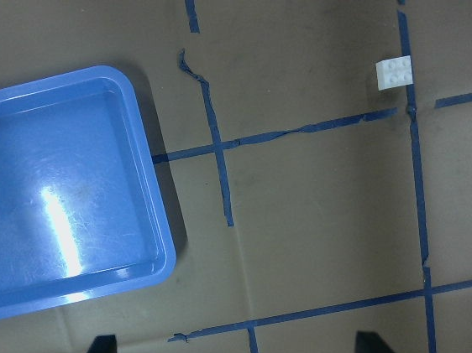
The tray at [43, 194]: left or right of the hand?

Left, I think.

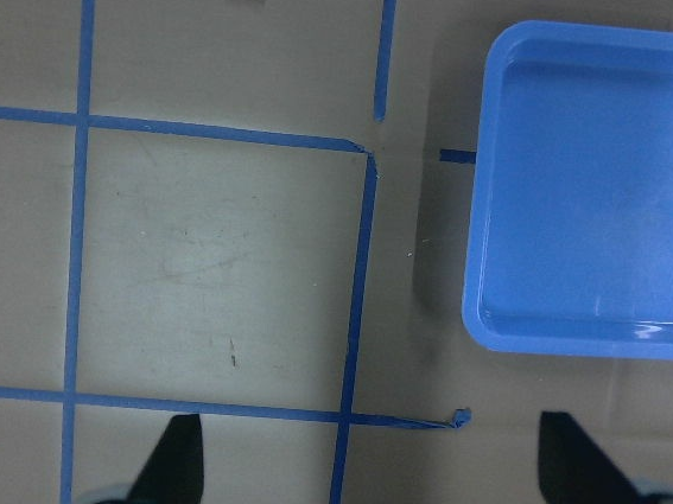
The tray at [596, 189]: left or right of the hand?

Right, I think.

